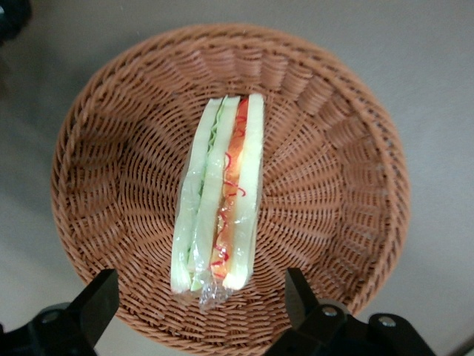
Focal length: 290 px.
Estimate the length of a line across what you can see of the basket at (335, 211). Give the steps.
Actual span ≈ 28.8 cm
Edges: (67, 255), (389, 117)
Span in the image = √((389 − 67)² + (255 − 117)²) = 350 px
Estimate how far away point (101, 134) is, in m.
0.241
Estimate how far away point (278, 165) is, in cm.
25.8
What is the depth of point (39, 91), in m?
0.269
